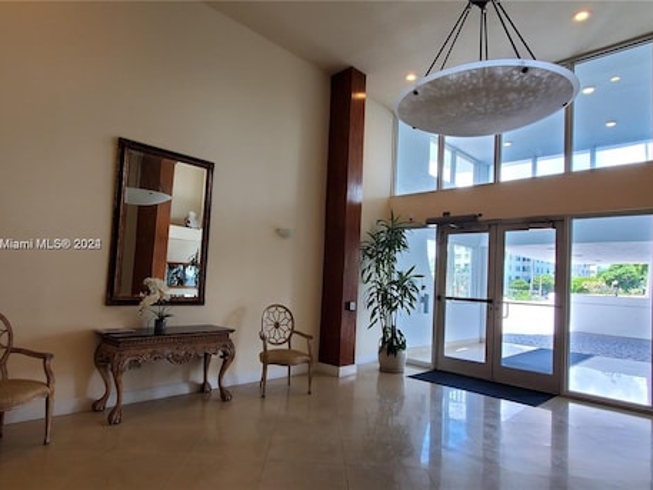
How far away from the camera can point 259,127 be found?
17.7 ft

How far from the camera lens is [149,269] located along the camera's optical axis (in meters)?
4.49

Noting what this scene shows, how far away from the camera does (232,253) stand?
5125 millimetres

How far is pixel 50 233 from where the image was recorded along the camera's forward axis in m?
3.94

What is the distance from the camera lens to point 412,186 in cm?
674

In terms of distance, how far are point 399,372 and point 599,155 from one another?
12.6 feet

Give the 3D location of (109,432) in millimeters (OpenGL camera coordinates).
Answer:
(-1739, -1525, -3594)

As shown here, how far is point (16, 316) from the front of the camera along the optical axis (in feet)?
12.5

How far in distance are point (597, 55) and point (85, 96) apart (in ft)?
18.9

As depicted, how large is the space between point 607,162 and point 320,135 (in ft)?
12.4

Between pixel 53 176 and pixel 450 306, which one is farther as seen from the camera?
pixel 450 306

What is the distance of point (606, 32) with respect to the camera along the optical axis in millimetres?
4439

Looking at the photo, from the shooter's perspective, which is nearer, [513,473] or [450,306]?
[513,473]

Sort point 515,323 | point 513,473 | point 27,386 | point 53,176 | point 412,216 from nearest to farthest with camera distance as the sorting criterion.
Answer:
point 513,473 → point 27,386 → point 53,176 → point 515,323 → point 412,216

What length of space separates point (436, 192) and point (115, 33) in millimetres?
4376

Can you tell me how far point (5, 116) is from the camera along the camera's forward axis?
3.76 metres

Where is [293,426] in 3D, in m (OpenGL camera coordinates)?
(-0.27, -1.61, -3.70)

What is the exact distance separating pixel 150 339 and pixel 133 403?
81cm

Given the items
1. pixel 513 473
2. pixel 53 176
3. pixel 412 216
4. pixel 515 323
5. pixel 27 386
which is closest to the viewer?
pixel 513 473

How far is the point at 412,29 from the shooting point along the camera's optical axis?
4.78 meters

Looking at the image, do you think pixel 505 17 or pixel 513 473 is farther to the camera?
pixel 505 17

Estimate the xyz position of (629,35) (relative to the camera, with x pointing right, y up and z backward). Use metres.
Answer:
(3.56, 2.47, -4.44)

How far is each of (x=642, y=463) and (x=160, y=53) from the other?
5.78 metres
